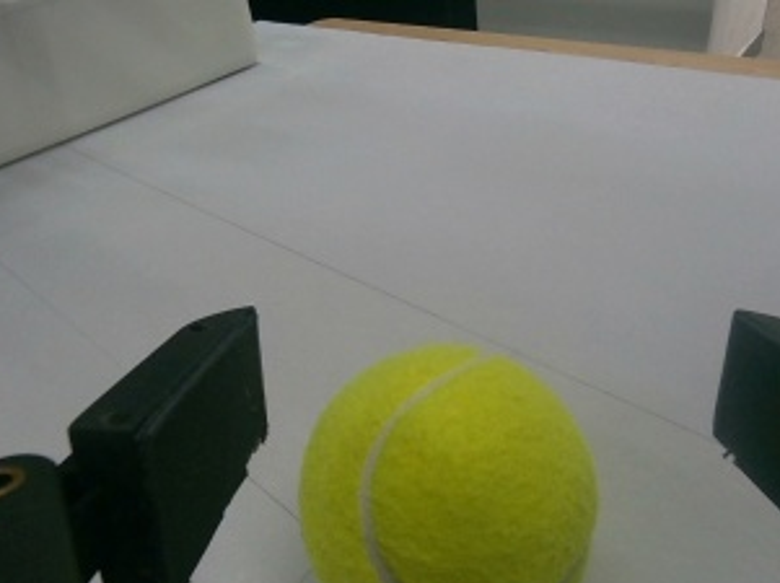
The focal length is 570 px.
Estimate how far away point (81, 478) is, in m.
0.069
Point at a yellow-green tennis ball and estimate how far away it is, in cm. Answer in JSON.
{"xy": [452, 493], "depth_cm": 10.8}
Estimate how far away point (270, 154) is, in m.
0.368
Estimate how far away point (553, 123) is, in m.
0.354
